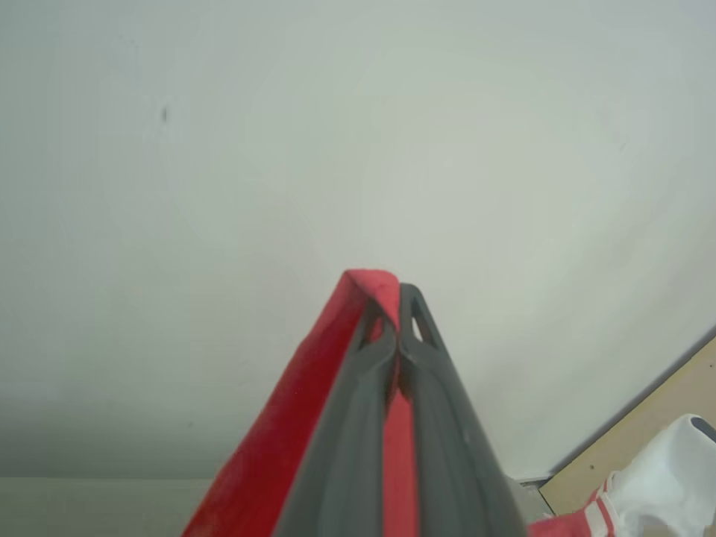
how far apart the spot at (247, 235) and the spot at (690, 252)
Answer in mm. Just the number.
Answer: 909
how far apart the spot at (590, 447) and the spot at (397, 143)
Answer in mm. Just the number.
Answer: 1350
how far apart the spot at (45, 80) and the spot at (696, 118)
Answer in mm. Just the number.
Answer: 770
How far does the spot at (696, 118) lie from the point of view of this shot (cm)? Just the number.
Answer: 50.2
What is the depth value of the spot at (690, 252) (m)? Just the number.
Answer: 0.721
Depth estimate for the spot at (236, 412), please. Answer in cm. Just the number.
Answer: 45.1
